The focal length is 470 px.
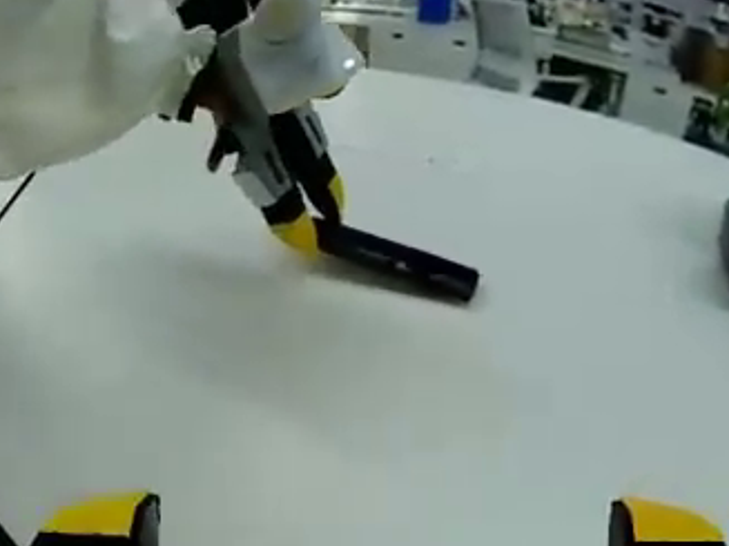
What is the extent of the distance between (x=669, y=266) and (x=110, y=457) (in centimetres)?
51.5

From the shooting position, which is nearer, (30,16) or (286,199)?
(30,16)

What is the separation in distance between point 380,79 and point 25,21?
0.971 m

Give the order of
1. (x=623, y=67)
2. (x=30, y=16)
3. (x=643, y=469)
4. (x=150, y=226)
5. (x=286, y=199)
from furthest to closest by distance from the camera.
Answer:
(x=623, y=67) > (x=150, y=226) > (x=286, y=199) > (x=643, y=469) > (x=30, y=16)

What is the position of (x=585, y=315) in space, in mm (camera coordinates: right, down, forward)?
(178, 34, 351)

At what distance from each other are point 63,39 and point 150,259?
0.754ft

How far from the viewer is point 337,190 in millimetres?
392

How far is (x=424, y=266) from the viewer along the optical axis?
1.183 feet

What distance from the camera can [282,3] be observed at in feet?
0.746

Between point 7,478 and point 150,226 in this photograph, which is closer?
point 7,478

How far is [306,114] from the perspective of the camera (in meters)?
0.352

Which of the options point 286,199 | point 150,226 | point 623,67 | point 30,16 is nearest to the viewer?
point 30,16

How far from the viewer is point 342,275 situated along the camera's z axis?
1.260 feet

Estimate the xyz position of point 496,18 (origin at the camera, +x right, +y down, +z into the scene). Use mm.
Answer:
(573, -1128, 1807)

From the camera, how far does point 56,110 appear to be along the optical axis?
218 millimetres

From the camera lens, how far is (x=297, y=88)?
0.262m

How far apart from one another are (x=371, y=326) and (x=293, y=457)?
12.0 centimetres

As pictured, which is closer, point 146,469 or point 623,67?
point 146,469

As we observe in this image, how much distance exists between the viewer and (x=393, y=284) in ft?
1.231

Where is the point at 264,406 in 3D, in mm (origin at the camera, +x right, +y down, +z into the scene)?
(-60, 80, 269)

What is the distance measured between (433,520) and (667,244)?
42.8 centimetres

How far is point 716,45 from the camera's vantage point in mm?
2018

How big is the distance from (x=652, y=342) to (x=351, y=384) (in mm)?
241
